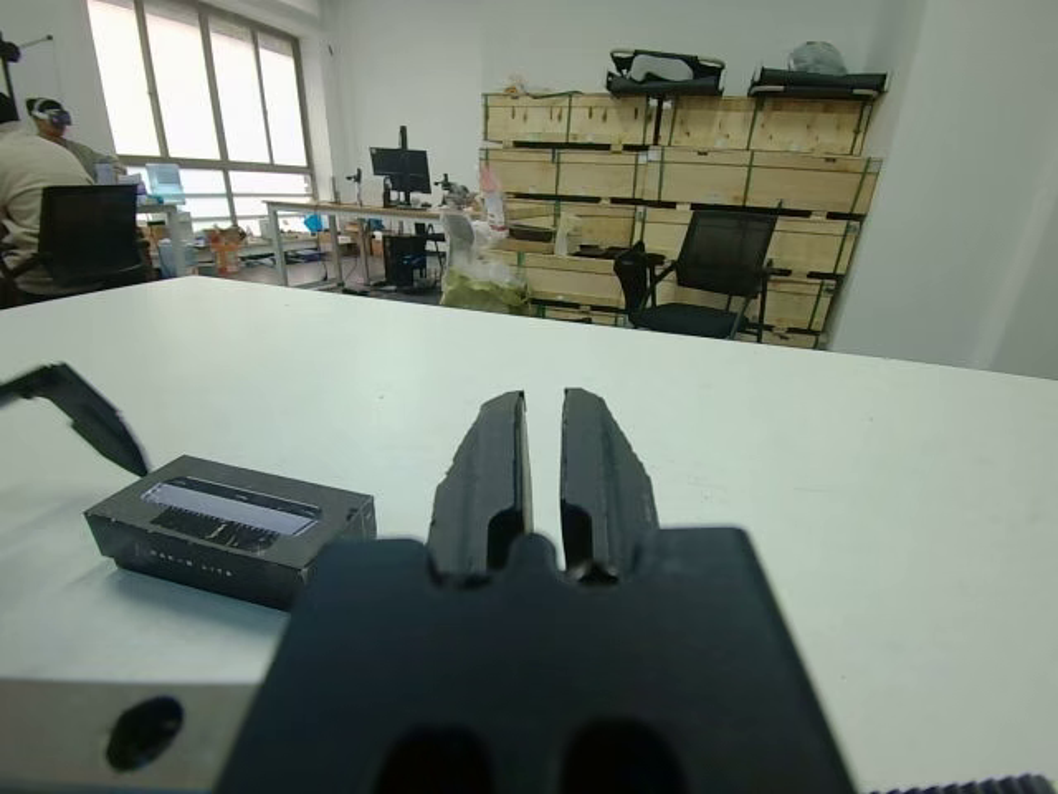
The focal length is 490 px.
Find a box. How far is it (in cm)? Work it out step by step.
Position in the image: (232, 528)
Opposite edges: (215, 592), (242, 468)
Size in pixels = √((242 - 215)² + (592 - 468)²) = 127 px
Physical size ≈ 6.1 cm
Distance from the camera = focal length × physical size / size in pixels = 490 × 6.1 / 127 = 23.5 cm
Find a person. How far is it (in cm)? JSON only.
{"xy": [42, 167], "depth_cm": 185.5}
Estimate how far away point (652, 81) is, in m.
2.621
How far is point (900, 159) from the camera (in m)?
2.095
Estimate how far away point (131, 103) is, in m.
3.619
